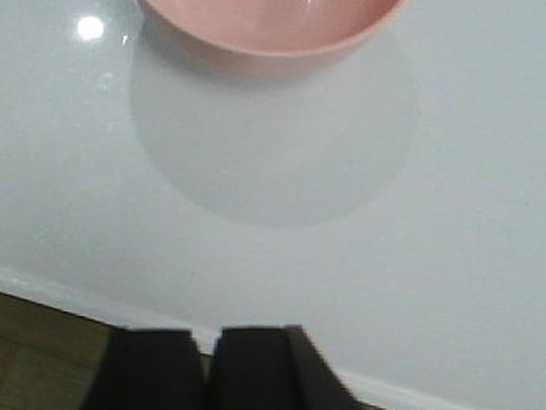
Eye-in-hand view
Can you measure point [219, 57] to point [498, 249] (cm)? Round it.
15
Depth reading at point [454, 93] (cm)? Round it.
38
Estimate the distance between the camera and point [518, 343]. [cm] Round it.
33
Now find how far point [518, 343] is from point [374, 294]. [cm] Round it.
6
Find the distance between point [498, 249] and the camera. [cm] Round it.
35
Estimate depth: point [374, 294]. [cm] Round it.
33
What depth does the camera see point [41, 57] at (cm)? Round it.
35
How far into the scene is point [471, 384], counting from the camera (cm)? Round it.
32
